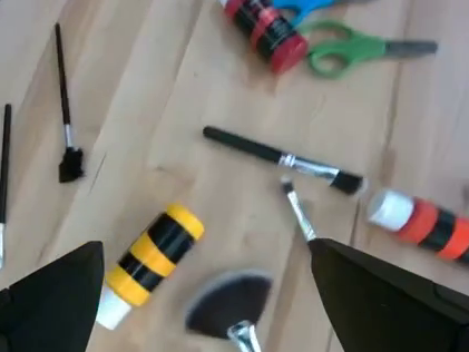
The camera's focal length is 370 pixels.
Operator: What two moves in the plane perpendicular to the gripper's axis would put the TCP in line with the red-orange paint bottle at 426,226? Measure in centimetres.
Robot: right: 16.2 centimetres; down: 5.4 centimetres
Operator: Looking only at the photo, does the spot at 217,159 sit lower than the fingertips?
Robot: no
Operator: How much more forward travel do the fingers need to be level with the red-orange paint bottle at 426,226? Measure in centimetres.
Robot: ~13.8 centimetres
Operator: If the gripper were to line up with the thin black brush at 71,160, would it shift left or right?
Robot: left
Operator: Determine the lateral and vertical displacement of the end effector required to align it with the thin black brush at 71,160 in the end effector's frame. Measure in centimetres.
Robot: left: 10.2 centimetres; down: 2.1 centimetres
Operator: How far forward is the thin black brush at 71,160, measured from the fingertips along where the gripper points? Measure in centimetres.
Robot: ~19.2 centimetres
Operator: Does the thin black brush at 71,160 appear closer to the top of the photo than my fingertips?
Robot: yes
